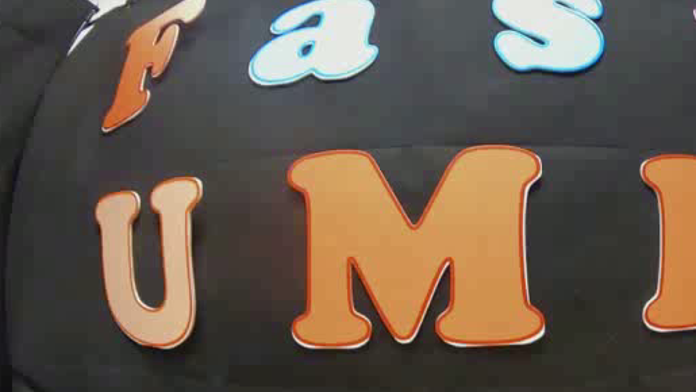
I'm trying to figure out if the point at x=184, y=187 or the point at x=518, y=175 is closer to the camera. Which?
the point at x=518, y=175
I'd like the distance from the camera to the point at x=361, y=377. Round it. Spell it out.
sixty-one centimetres
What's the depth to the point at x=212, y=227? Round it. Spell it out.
seventy-two centimetres
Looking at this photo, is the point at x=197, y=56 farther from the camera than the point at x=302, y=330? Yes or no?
yes
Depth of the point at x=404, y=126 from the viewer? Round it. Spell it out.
sixty-six centimetres
